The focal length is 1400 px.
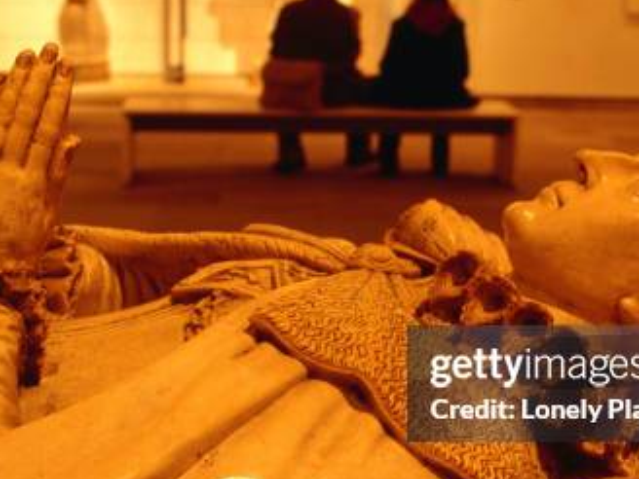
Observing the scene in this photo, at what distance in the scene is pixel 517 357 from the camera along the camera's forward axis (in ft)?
7.56

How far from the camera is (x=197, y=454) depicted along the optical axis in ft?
6.67

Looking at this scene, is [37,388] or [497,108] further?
[497,108]

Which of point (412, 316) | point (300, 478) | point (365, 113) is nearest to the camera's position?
point (300, 478)

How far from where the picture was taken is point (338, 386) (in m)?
2.19

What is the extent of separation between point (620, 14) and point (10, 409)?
38.7 feet

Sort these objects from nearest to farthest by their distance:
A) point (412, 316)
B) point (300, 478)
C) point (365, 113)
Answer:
point (300, 478) < point (412, 316) < point (365, 113)

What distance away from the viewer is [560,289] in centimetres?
249

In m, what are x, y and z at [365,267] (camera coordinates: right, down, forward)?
(0.09, 0.05, 2.61)

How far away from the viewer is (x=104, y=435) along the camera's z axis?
2.07 meters

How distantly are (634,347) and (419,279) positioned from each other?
17.2 inches

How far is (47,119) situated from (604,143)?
863cm

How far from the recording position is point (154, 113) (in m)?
8.77

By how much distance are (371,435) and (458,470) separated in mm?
141

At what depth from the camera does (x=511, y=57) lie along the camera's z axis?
13366 mm

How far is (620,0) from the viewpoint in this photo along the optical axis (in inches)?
523

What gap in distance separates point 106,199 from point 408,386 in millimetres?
6231

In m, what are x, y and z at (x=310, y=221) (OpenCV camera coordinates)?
(-0.05, -0.10, 7.62)

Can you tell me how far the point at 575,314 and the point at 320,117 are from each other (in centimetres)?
631

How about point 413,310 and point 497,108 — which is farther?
point 497,108

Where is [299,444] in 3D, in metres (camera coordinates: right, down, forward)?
(-0.03, 0.30, 2.04)

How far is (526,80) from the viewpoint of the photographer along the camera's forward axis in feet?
44.0
